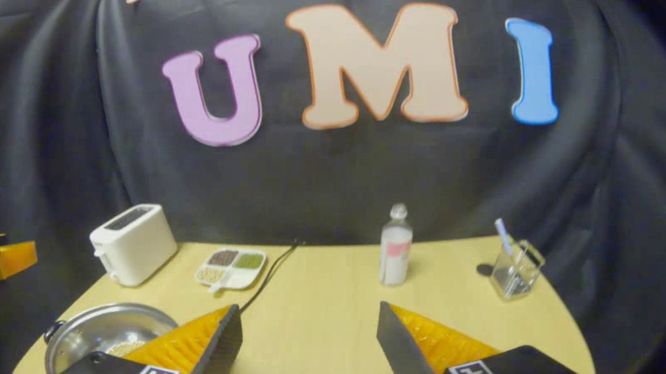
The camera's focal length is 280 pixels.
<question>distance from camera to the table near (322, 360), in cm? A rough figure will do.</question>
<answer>It's 33 centimetres away.</answer>
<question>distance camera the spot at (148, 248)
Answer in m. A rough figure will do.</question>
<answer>Around 0.53 metres.</answer>
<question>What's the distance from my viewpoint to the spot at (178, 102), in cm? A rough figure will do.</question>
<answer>Somewhere near 52 centimetres.</answer>
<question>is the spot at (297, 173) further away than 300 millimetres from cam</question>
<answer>Yes</answer>
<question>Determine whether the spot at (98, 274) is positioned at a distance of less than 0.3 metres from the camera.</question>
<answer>No</answer>
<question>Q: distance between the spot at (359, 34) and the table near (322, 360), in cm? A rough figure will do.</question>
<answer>66 centimetres or so.</answer>
